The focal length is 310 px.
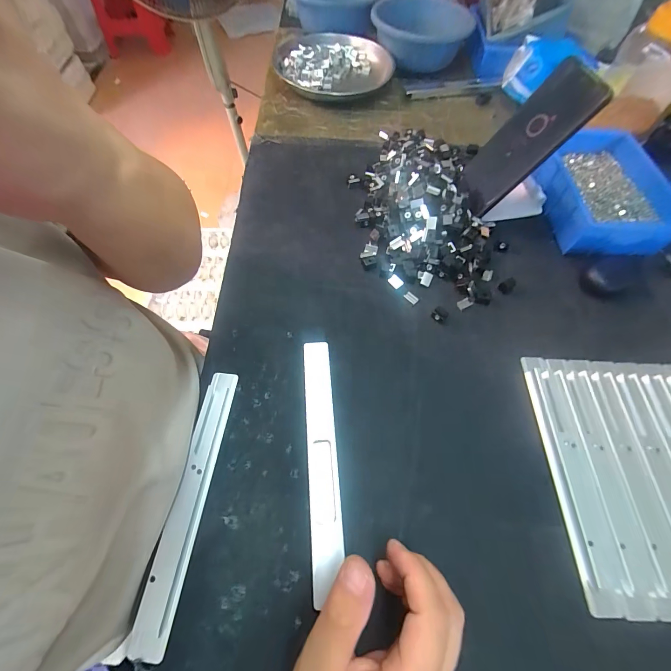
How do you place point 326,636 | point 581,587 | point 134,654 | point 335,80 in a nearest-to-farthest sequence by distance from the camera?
point 326,636
point 134,654
point 581,587
point 335,80

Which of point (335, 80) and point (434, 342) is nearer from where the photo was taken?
point (434, 342)

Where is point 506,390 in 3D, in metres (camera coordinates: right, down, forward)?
(0.179, 0.058, 0.327)

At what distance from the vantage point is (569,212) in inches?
16.02

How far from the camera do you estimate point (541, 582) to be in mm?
251

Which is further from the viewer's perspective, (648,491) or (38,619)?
(648,491)

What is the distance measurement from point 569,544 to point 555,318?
232 mm

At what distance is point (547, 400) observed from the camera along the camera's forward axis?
12.46 inches

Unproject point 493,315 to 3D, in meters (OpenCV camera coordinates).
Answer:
(0.189, -0.024, 0.373)

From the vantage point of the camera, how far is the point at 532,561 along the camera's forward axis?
257 millimetres

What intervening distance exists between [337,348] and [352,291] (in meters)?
0.078

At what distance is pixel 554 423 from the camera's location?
0.303 metres

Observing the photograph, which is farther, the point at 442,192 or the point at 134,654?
the point at 442,192

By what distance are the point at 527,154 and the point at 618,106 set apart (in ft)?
0.938

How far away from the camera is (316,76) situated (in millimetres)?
622

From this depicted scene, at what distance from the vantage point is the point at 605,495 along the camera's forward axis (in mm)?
272

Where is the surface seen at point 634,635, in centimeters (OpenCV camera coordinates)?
(23.0, 23.0, 23.9)

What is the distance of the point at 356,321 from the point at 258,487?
7.67 inches

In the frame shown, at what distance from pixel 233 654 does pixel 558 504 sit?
28.9 centimetres

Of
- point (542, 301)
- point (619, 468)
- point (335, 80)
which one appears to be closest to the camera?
point (619, 468)

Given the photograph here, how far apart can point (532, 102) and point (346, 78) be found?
0.450 meters

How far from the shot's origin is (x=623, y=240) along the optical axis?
1.283ft

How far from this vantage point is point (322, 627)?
0.565 feet
